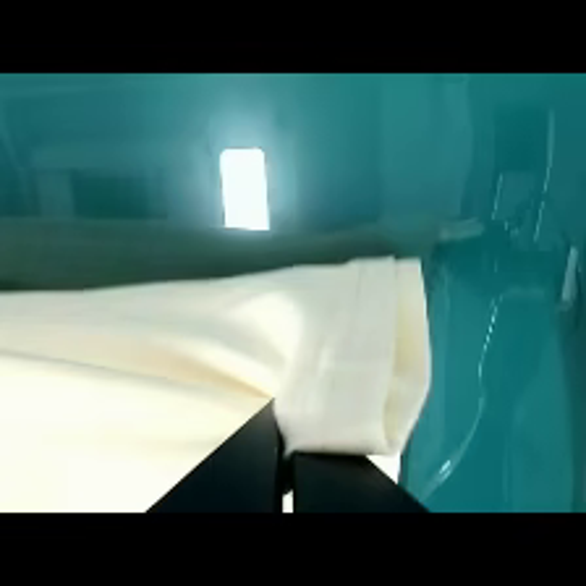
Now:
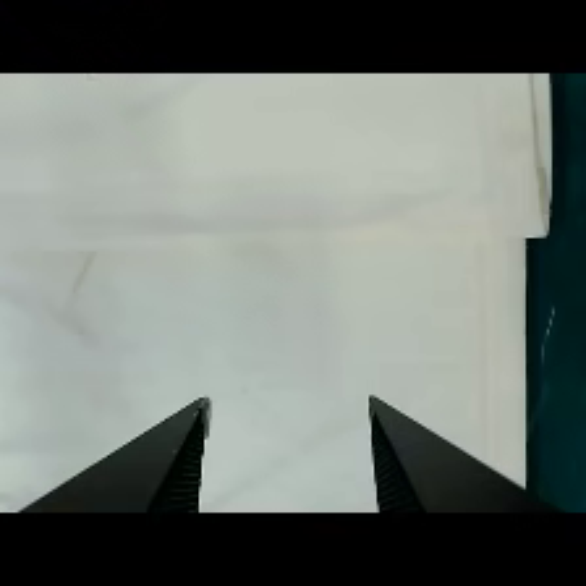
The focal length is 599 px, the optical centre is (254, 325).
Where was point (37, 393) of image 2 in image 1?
out of view
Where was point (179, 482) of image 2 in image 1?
on the gripper
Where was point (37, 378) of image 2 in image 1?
out of view
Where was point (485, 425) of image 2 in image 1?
out of view
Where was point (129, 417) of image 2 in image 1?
out of view
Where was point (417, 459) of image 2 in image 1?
on the gripper
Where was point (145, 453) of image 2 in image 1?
on the gripper
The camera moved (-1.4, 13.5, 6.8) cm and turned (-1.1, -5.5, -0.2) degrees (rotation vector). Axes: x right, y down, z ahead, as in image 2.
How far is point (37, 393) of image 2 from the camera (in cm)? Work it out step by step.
Match in image 1: out of view, so can't triangulate
Depth by eye ≈ 38.6 cm
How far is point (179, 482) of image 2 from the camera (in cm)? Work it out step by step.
Match in image 1: it moves with the camera, so can't triangulate
Depth by eye ≈ 13.5 cm
